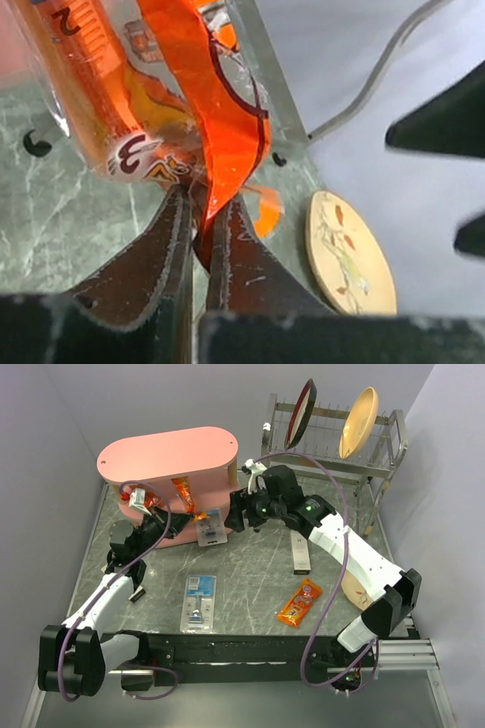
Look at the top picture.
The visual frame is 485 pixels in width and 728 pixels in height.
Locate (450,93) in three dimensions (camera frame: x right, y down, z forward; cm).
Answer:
(9.6, -4.1, 25.9)

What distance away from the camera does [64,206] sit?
458 mm

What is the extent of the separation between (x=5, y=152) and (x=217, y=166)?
0.356m

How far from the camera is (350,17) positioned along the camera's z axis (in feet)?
2.769

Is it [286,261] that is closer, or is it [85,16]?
[85,16]

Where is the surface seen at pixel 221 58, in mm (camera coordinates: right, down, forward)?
(-4, -27, 123)

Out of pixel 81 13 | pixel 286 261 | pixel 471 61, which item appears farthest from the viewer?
pixel 471 61

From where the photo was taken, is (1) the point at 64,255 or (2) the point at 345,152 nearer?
(1) the point at 64,255

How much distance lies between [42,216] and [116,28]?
1.141 feet

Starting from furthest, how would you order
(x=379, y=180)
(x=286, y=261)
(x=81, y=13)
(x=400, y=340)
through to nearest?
(x=379, y=180) > (x=286, y=261) > (x=81, y=13) > (x=400, y=340)

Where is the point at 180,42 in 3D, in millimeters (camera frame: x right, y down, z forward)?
(-13, -30, 119)

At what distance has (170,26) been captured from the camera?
11.7 cm

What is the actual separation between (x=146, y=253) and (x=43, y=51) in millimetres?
56

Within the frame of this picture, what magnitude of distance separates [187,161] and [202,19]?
34 mm

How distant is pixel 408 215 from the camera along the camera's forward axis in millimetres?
862

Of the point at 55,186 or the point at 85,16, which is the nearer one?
the point at 85,16

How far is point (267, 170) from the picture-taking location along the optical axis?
0.741 metres

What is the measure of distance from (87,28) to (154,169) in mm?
36

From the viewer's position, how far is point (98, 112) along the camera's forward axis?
127 millimetres

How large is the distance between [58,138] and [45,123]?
1.12 inches

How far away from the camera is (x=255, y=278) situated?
87mm

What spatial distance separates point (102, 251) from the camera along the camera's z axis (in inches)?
18.49

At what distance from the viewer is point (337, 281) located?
0.725 meters
